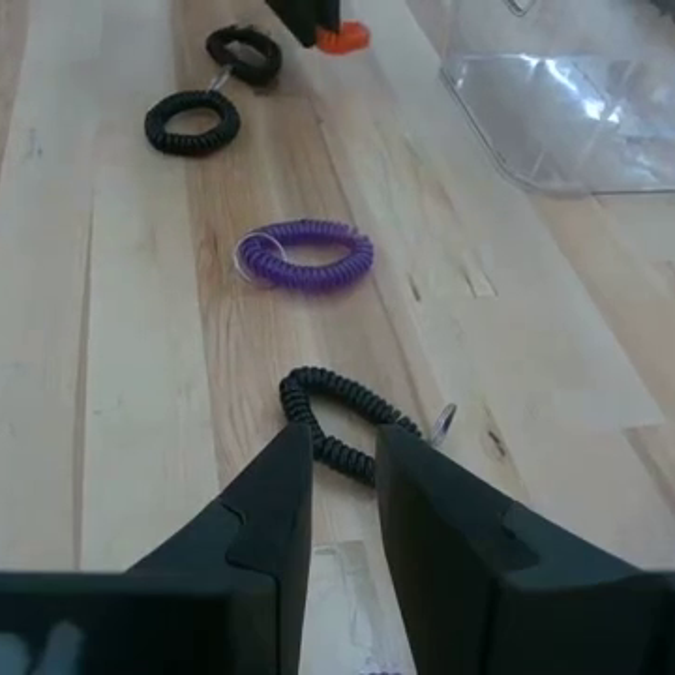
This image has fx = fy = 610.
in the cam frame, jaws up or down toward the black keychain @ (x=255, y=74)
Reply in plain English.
For the jaws to point directly at the black keychain @ (x=255, y=74), the camera frame direction is up.
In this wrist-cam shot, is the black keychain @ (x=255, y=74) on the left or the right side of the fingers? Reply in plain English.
In the photo, the black keychain @ (x=255, y=74) is found to the left of the gripper.
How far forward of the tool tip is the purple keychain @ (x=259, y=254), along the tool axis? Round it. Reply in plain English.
Only counting the approach direction, the purple keychain @ (x=259, y=254) is forward of the fingertip plane by 6 inches.
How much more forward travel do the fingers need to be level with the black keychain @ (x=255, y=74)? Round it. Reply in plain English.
Looking down the gripper's axis, the fingertips are behind the black keychain @ (x=255, y=74) by 11 inches.
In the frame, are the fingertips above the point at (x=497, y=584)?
Yes.
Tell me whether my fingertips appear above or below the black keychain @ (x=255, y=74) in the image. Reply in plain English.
In the image, the fingertips are below the black keychain @ (x=255, y=74).
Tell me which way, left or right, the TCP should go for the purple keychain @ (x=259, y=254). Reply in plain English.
With the gripper as reference, the purple keychain @ (x=259, y=254) sits to the left.
